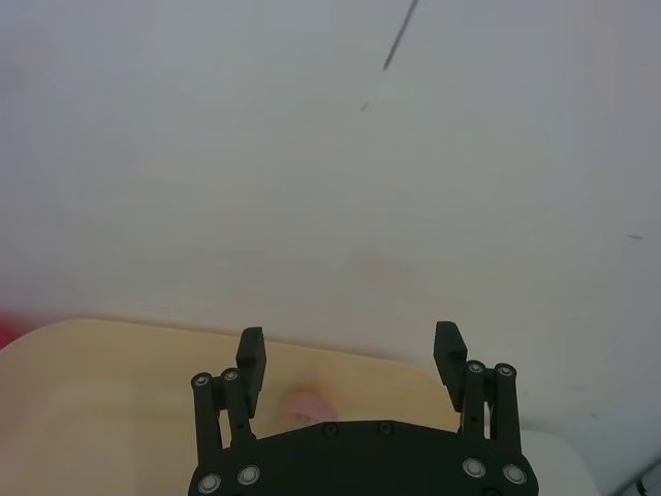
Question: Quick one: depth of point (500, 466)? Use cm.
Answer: 9.8

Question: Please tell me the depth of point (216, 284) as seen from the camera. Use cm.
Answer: 29.8

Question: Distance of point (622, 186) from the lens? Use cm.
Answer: 23.2

